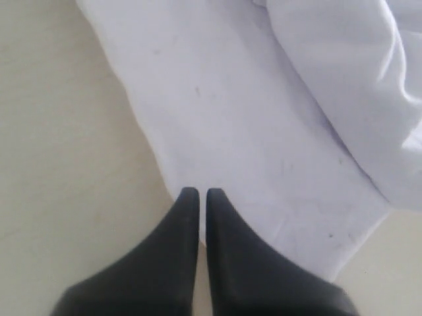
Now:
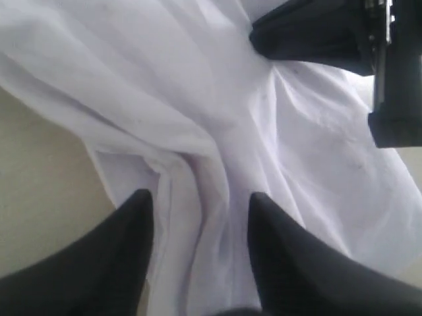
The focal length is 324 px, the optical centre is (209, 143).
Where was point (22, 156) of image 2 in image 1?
[21, 30]
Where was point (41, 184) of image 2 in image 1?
[41, 61]
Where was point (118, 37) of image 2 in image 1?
out of view
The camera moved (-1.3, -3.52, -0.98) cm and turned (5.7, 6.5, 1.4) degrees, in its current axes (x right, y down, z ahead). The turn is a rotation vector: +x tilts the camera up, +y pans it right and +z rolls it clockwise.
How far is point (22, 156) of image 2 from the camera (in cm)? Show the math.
Same point in image 1: (21, 30)
Lens distortion: small
Without the rotation = (21, 30) rotated by (-5.7, -6.5, -1.4) degrees = (-28, 63)
Parallax in y = 63 - 156 = -93 px
Pixels from centre = 63 - 143 = -80 px
Depth = (focal length × move down - pixels from centre × move ahead) / parallax = (324 × (-3.52) - (-80) × (-0.98)) / (-93) = (-1140.48 - 78.4) / (-93) = -1218.88 / (-93) = 13.1 cm
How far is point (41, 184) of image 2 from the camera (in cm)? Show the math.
Same point in image 1: (41, 61)
Lens distortion: small
Without the rotation = (41, 61) rotated by (-5.7, -6.5, -1.4) degrees = (-6, 95)
Parallax in y = 95 - 184 = -89 px
Pixels from centre = 95 - 143 = -48 px
Depth = (focal length × move down - pixels from centre × move ahead) / parallax = (324 × (-3.52) - (-48) × (-0.98)) / (-89) = (-1140.48 - 47.04) / (-89) = -1187.52 / (-89) = 13.3 cm
